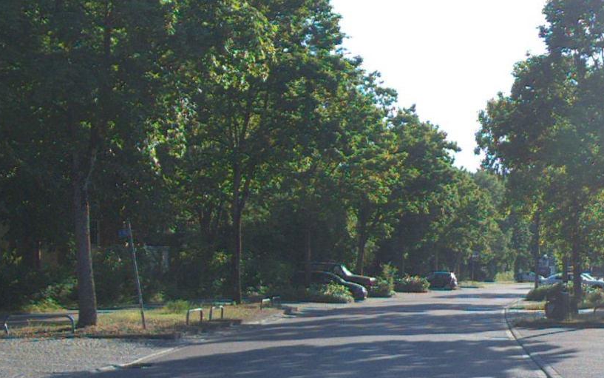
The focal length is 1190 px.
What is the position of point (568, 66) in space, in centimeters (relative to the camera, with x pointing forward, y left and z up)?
(3432, -773, 342)

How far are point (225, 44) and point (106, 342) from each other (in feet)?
22.3

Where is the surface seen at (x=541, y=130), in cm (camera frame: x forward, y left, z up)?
(3378, -683, 162)

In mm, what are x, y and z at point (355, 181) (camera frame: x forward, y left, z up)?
(59938, -2726, 357)

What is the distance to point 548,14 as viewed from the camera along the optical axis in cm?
3538

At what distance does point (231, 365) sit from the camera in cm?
2070

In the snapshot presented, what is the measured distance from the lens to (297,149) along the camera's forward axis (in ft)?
156

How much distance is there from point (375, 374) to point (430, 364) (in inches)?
89.0

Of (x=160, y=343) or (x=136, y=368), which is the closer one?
(x=136, y=368)

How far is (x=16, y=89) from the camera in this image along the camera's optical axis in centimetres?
2747

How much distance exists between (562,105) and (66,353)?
16427 mm

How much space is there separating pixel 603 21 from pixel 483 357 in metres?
14.5

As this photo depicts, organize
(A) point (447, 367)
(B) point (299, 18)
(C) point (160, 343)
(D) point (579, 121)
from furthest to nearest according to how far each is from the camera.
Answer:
(B) point (299, 18), (D) point (579, 121), (C) point (160, 343), (A) point (447, 367)

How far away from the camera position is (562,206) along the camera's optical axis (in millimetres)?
49568

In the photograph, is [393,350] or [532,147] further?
[532,147]

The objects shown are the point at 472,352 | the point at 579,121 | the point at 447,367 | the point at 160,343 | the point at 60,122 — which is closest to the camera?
the point at 447,367

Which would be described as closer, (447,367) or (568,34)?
(447,367)

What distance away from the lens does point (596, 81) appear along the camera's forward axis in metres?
32.6

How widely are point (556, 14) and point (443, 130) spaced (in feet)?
130

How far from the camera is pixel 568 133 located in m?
33.4

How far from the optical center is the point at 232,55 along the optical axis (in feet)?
92.2

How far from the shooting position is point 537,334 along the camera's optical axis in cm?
2961

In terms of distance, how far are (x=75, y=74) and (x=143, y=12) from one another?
1.90m
